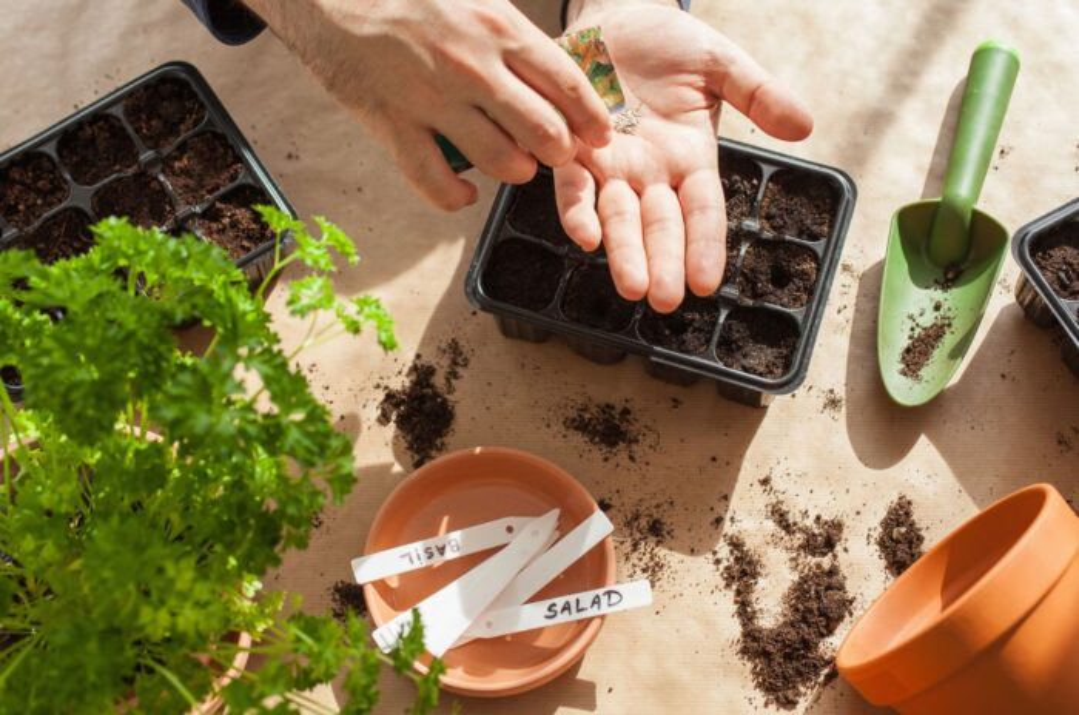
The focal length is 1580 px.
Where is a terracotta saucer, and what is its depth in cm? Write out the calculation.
Location: (472, 506)
Opposite edges: (450, 456), (537, 684)
Span in pixels = sqrt((537 - 450)^2 + (684 - 456)^2) = 244 px
Real span ≈ 13.7 cm
Depth = focal length * real span / span in pixels = 1580 * 13.7 / 244 = 88.7 cm
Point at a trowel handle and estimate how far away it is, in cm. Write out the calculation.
Location: (973, 148)
Opposite edges: (942, 265), (1001, 43)
Span in pixels = sqrt((1001 - 942)^2 + (265 - 43)^2) = 230 px
Real span ≈ 13.6 cm
Depth = focal length * real span / span in pixels = 1580 * 13.6 / 230 = 93.4 cm
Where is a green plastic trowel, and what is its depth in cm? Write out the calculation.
Location: (945, 248)
Opposite edges: (905, 402), (1001, 45)
Span in pixels = sqrt((1001 - 905)^2 + (402 - 45)^2) = 370 px
Real span ≈ 21.8 cm
Depth = focal length * real span / span in pixels = 1580 * 21.8 / 370 = 93.1 cm
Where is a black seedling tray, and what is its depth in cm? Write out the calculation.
Location: (635, 322)
Opposite edges: (466, 282), (833, 276)
Span in pixels = sqrt((833 - 466)^2 + (282 - 276)^2) = 367 px
Real span ≈ 20.8 cm
Depth = focal length * real span / span in pixels = 1580 * 20.8 / 367 = 89.5 cm
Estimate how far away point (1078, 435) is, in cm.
91.5
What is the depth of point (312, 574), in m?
0.897
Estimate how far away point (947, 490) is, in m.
0.908
